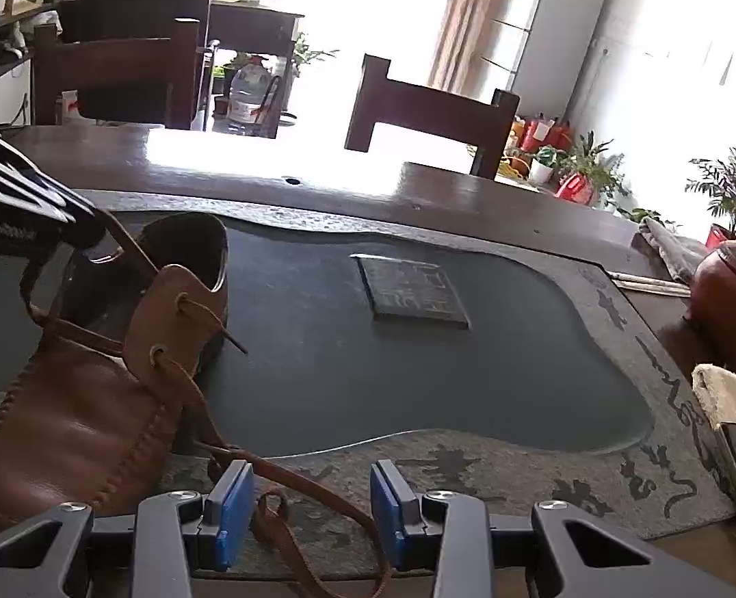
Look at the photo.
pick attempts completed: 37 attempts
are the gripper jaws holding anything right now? No, nothing between them
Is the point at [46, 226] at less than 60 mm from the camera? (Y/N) N.
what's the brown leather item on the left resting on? The dark stone tray
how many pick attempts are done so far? 37 attempts have been completed.
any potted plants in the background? Yes, several
